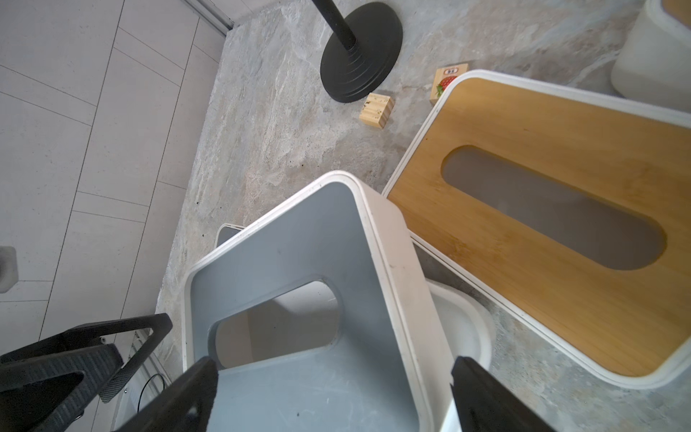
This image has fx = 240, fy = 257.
**how much sideways and how much vertical for the gripper to target the plain wooden block at <375, 113>
Report lengths in mm. Number only. Count right and up as positive.**
(45, 75)

**Please report the distance between the fingertips and the round black stand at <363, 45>. Report lengths in mm. Number only.**
343

**From the tips of the fingers, how far forward along the approach axis is the plain wooden block at <375, 113>? Report lengths in mm. Number only.**
247

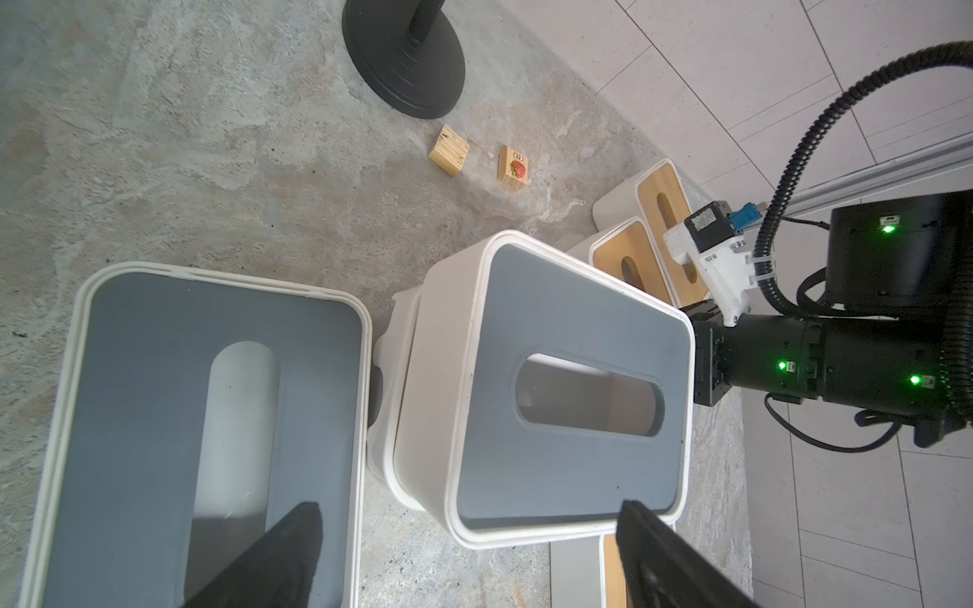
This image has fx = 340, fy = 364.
**how much sideways and how much vertical for the gripper to target the round black stand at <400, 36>
Report lengths in mm. Number only. Positive means right and up.**
(-62, 160)

**Please report the distance between the fingertips and the plain wooden block at <451, 150>. Report lengths in mm. Number only.**
286

**From the tips of the fingers, how far forward along the approach axis is the round black stand? Report lengths in mm. Number only.**
301

